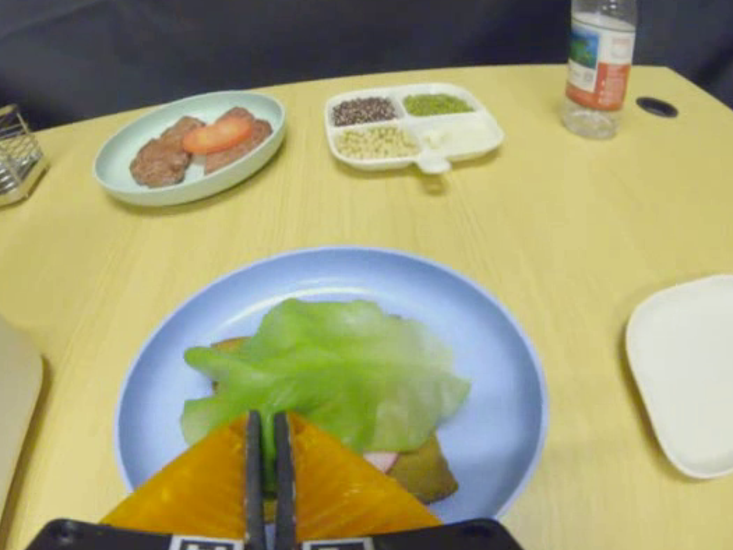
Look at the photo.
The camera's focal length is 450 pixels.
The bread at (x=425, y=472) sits 17.1 cm from the camera.
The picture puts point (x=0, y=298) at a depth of 28.6 cm.
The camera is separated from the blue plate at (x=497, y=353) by 22.1 cm.
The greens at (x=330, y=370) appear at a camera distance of 17.7 cm.
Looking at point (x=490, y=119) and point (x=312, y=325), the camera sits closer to point (x=312, y=325).
